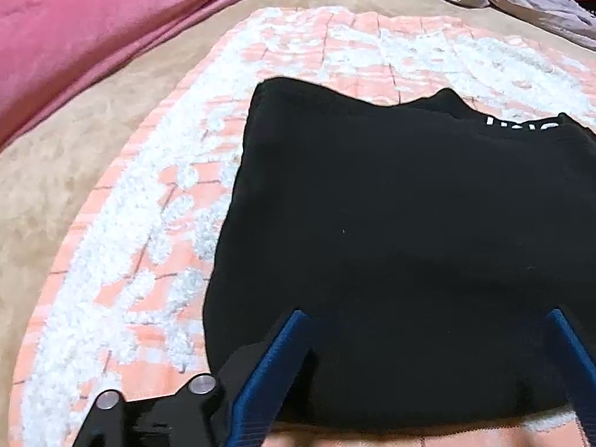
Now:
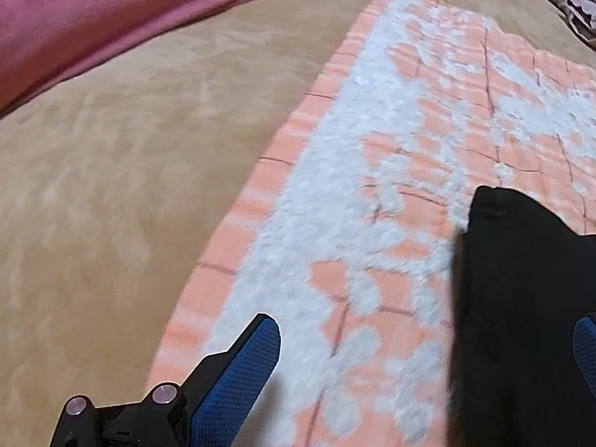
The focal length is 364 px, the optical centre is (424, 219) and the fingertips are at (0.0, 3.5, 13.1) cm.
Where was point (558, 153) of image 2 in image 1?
[385, 73]
